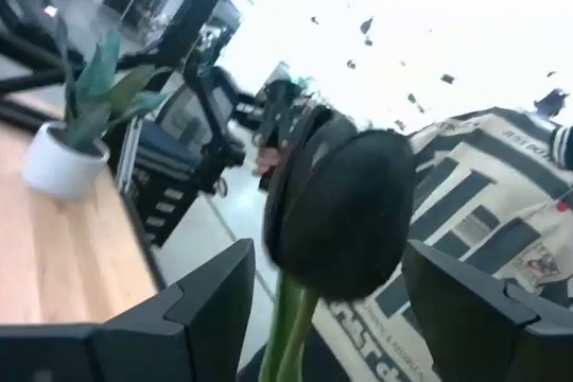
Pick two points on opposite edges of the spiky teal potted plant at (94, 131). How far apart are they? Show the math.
True size ≈ 29.3 cm
Opposite edges: (80, 196), (117, 31)
Size in the image = √((117 − 80)² + (196 − 31)²) = 169 px
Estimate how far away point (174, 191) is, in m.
0.92
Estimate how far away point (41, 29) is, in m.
0.96
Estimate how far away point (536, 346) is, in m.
0.05
